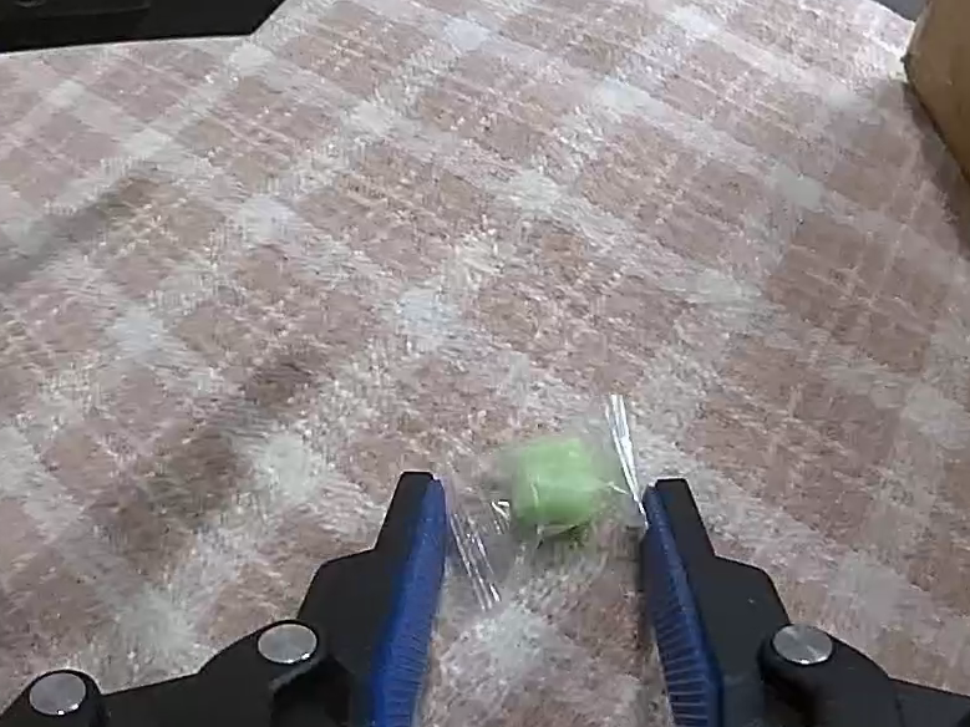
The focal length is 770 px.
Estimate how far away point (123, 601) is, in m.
0.115
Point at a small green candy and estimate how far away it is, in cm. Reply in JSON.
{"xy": [553, 476], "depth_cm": 12.1}
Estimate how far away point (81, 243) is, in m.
0.160
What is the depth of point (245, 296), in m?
0.152
